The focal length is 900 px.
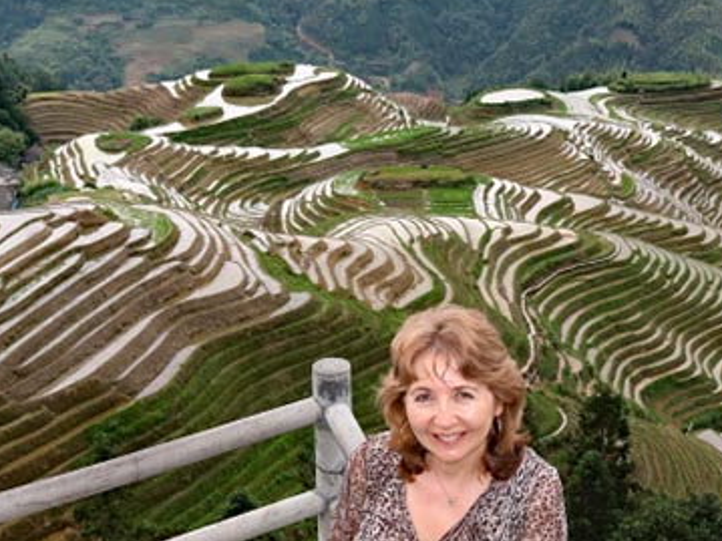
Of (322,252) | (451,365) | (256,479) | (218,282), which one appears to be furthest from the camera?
(322,252)

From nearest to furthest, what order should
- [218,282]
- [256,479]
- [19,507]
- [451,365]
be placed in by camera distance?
[451,365]
[19,507]
[256,479]
[218,282]

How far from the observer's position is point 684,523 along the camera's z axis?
13865 mm

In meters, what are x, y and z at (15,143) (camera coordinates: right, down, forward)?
(-21.01, -7.65, 58.64)

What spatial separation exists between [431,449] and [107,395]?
655 inches

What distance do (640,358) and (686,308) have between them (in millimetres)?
4320

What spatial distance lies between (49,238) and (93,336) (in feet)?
10.7

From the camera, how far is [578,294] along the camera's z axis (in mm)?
32375

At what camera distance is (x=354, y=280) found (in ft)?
86.7

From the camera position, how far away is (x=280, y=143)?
55.3m

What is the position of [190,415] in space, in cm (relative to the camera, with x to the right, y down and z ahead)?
(-334, 289, 1809)

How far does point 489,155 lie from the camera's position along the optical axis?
52182mm

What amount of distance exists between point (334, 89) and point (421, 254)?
32.2 metres

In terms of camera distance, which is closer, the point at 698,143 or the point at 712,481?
the point at 712,481

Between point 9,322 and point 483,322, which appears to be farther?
point 9,322

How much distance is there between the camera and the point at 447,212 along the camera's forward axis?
1551 inches

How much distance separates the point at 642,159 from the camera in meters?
53.8

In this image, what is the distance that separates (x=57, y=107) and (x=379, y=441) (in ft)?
225

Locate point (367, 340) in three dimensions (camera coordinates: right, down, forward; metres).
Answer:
(0.18, 1.74, 21.99)

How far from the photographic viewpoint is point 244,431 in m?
3.15

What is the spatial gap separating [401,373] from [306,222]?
117 ft

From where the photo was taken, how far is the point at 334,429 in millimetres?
3105

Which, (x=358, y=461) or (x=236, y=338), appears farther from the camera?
(x=236, y=338)
